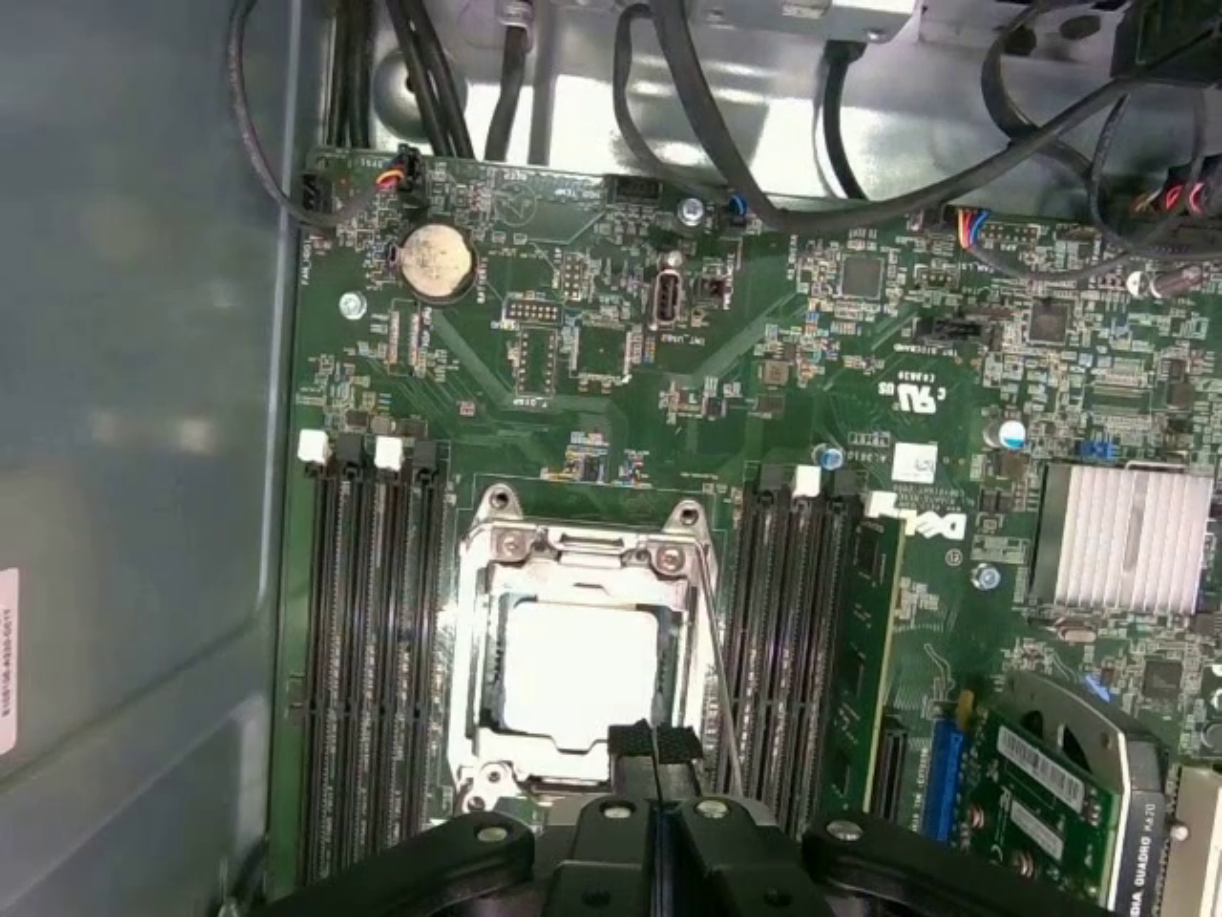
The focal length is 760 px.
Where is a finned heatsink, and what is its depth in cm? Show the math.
Position in the image: (1121, 530)
Endpoints: (1041, 528), (1201, 550)
Size in the image = √((1201 - 1041)² + (550 - 528)²) = 162 px
Physical size ≈ 4.9 cm
Distance = focal length · physical size / size in the image = 760 · 4.9 / 162 = 23.0 cm
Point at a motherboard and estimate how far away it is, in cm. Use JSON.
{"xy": [652, 457], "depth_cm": 22.6}
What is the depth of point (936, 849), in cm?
10.2
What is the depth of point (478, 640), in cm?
22.5
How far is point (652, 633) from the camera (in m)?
0.222
